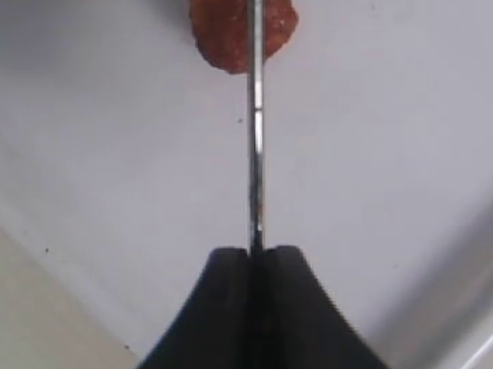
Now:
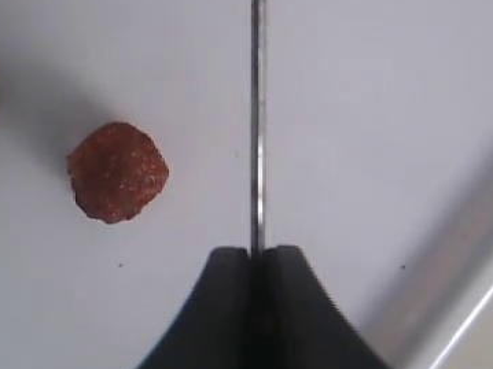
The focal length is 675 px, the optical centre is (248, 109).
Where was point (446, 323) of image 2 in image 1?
out of view
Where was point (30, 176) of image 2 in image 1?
[146, 25]
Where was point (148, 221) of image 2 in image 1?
[271, 76]
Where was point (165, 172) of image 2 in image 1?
[294, 19]
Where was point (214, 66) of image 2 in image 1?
out of view
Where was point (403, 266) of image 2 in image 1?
out of view
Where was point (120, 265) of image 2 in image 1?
[240, 120]
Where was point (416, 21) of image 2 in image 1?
out of view
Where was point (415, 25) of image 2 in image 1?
out of view
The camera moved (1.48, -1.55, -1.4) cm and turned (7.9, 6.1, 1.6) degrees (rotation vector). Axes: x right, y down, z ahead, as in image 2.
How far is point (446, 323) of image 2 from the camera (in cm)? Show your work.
In image 1: out of view, so can't triangulate
Depth ~ 17.0 cm
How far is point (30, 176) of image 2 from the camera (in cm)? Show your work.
In image 1: (146, 25)
Lens distortion: small
Corrected for the turn = (146, 25) rotated by (-7.9, -6.1, -1.6) degrees = (71, 122)
Shift in y = 122 - 176 = -54 px
Pixels from centre = 122 - 109 = 13 px
Depth = (focal length * move down - pixels from centre * move ahead) / shift = (675 * (-1.55) - 13 * (-1.4)) / (-54) = (-1046.25 - (-18.2)) / (-54) = -1028.05 / (-54) = 19.0 cm
